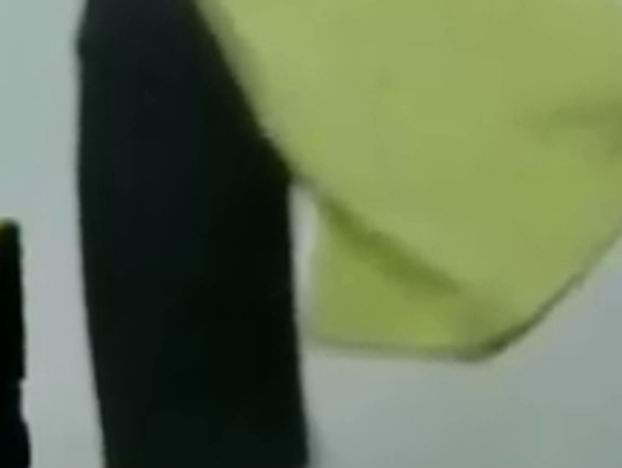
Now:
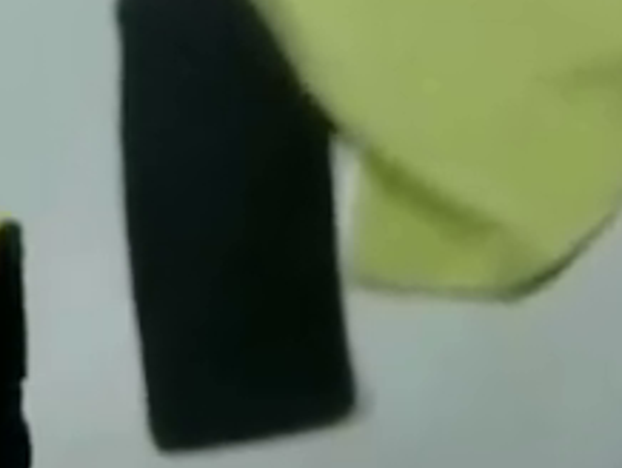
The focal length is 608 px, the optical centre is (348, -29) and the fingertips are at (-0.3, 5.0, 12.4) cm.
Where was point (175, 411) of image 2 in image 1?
[133, 461]
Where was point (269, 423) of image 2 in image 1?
out of view
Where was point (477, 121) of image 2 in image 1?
[446, 168]
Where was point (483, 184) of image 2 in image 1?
[450, 237]
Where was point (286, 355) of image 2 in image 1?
[244, 405]
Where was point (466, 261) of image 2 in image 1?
[429, 319]
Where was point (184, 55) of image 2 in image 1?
[145, 86]
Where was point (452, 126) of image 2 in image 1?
[418, 174]
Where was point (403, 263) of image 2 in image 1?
[363, 321]
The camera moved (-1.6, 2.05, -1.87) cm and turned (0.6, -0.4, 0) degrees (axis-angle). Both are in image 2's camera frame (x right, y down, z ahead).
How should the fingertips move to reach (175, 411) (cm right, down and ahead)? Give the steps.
Same point in image 1: (133, 461)
Lens distortion: too large to triangulate
Depth by eye ~ 19.4 cm
Right of the camera ~ -7.1 cm
Down from the camera ~ 18.1 cm
From the fingertips = (right, down, depth) - fingertips = (-7.1, 18.1, 19.4) - (-0.3, 5.0, 12.4) = (-6.8, 13.1, 7.0) cm
Would the fingertips close on that exact spot? no
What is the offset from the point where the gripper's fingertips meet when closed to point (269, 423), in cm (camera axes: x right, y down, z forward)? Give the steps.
Same point in image 1: out of view, so can't triangulate
Depth by eye ~ 19.2 cm
Right of the camera ~ -3.2 cm
Down from the camera ~ 18.1 cm
From the fingertips = (right, down, depth) - fingertips = (-3.2, 18.1, 19.2) - (-0.3, 5.0, 12.4) = (-2.9, 13.1, 6.8) cm
Would the fingertips close on that exact spot? no
